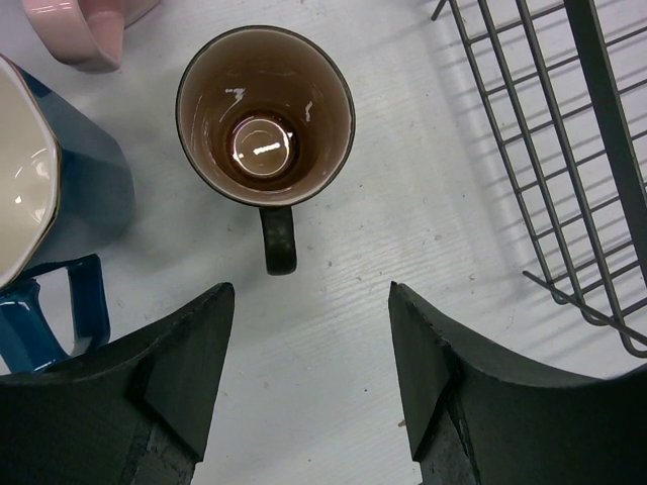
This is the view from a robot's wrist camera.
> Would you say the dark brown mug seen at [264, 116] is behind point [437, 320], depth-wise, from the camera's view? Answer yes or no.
Yes.
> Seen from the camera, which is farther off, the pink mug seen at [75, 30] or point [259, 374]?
I think point [259, 374].
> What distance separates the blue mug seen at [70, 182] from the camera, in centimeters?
The blue mug seen at [70, 182] sits about 11.6 centimeters away.
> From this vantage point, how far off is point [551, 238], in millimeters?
Maybe 263 millimeters.
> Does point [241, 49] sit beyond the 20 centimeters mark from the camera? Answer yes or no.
No.
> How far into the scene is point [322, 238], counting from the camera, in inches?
Estimated at 9.2 inches.
